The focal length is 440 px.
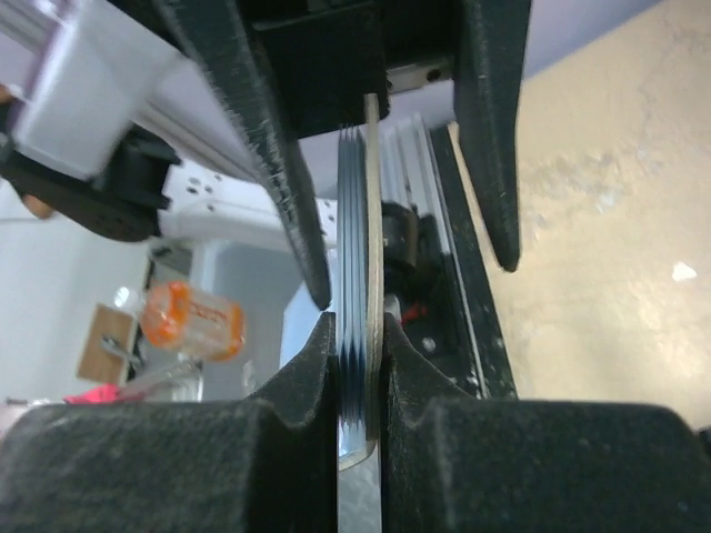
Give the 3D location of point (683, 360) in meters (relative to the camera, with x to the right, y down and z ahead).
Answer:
(0.279, 0.076, 0.374)

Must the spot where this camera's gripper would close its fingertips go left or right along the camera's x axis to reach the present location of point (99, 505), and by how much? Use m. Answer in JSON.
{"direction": "left", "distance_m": 0.017}

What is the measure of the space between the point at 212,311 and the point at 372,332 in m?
0.641

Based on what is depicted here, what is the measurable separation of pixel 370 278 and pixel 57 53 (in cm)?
25.8

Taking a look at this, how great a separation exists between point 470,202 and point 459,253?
74mm

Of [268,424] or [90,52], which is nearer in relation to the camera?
[268,424]

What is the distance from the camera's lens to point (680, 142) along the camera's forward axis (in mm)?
445

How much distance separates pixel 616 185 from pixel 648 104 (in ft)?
0.341

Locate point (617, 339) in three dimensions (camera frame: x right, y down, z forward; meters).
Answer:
(0.242, 0.064, 0.412)

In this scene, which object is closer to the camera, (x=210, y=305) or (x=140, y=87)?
(x=140, y=87)

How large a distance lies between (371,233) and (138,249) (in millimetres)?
3101

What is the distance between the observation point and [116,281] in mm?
2699

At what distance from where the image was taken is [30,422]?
0.111ft

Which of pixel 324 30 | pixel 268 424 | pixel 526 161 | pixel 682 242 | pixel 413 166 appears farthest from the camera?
pixel 413 166

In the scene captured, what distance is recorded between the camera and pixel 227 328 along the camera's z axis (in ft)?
2.369

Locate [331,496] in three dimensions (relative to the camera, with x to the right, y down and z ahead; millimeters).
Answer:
(-7, 48, 93)

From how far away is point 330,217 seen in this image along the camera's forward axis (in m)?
0.445

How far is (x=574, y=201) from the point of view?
1.614ft

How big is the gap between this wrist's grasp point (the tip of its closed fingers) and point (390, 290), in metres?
0.355

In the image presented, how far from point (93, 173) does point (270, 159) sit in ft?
0.953

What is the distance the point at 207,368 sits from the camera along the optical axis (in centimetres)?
79.0

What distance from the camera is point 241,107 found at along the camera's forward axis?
0.400 feet

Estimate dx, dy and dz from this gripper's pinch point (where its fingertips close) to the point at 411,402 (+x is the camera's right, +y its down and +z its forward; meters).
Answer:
(0.009, 0.006, -0.076)

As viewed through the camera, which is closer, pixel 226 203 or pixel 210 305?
pixel 226 203

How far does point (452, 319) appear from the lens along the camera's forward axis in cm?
52.3

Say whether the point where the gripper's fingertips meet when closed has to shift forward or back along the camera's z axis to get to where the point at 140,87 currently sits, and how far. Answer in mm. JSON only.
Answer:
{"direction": "forward", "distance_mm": 118}

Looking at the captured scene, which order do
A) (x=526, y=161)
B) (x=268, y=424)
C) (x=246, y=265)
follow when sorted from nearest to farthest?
1. (x=268, y=424)
2. (x=526, y=161)
3. (x=246, y=265)
